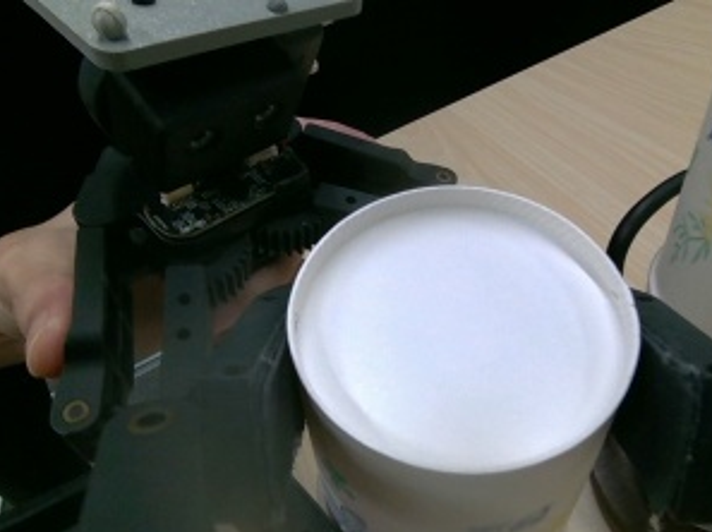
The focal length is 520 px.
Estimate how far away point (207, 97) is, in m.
0.117
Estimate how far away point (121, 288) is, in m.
0.134
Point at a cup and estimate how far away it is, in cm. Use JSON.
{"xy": [466, 329], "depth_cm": 8.1}
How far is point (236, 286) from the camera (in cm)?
14.6
